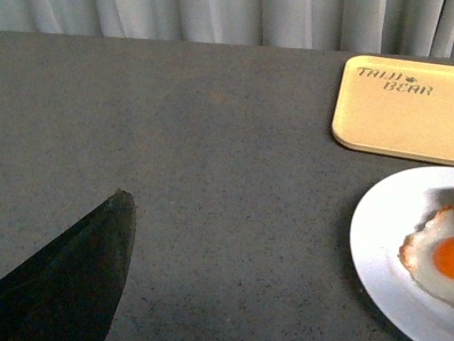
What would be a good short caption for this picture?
Fried egg and board on a dark table

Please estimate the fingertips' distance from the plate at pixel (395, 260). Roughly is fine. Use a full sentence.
The plate at pixel (395, 260) lies roughly 31cm from the fingertips.

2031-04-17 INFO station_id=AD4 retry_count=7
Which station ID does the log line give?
The log line gives the station ID as AD4.

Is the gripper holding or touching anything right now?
No, the gripper doesn't appear to be holding anything.

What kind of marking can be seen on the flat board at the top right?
Dark printed lettering

